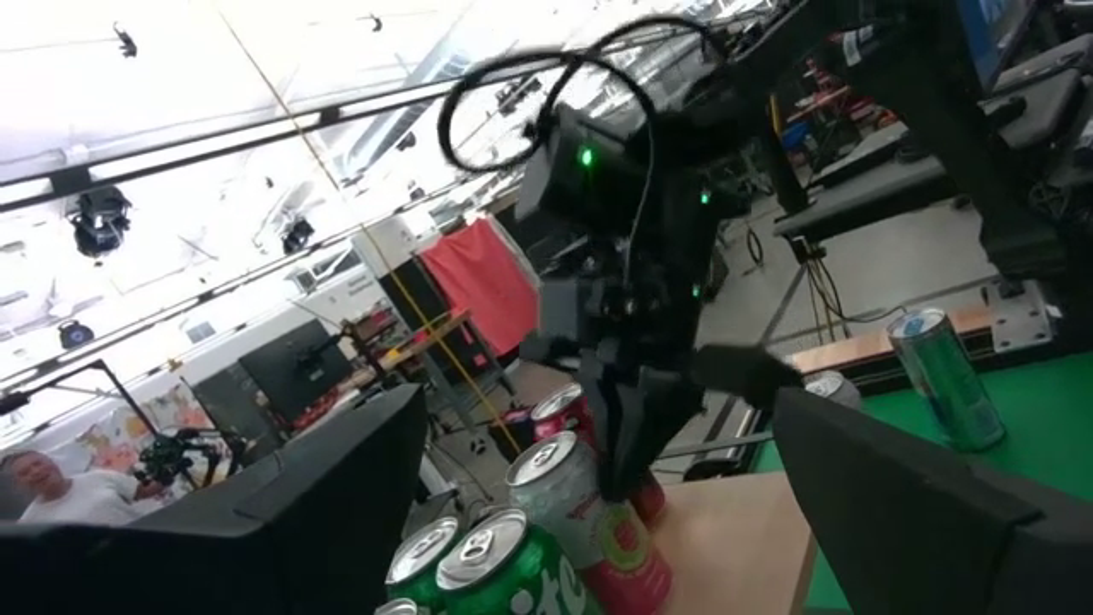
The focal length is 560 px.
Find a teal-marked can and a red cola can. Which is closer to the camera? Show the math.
Teal-marked can: pixel (931, 352), depth: about 50.1 cm
Red cola can: pixel (559, 415), depth: about 42.8 cm
Depths: 42.8 < 50.1
Answer: red cola can
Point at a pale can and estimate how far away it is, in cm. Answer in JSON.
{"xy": [598, 528], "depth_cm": 34.0}
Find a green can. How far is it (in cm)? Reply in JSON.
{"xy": [506, 573], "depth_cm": 27.0}
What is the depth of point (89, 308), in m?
3.894
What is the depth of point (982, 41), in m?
0.915
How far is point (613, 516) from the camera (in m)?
0.349
